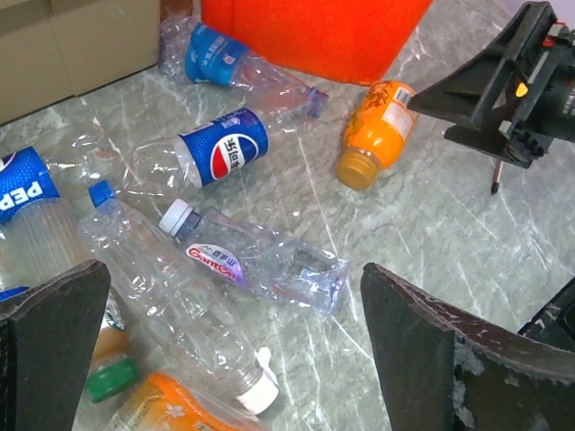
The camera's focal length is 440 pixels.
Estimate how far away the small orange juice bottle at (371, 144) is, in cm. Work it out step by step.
Physical size ≈ 12.2 cm
Opposite edges: (350, 187), (402, 83)
Apparent size = √((402 − 350)² + (187 − 83)²) = 116 px
Depth = focal length × physical size ÷ apparent size = 440 × 12.2 ÷ 116 = 46.3 cm
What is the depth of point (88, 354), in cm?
13.2
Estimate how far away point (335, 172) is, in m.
0.484
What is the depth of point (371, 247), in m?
0.451
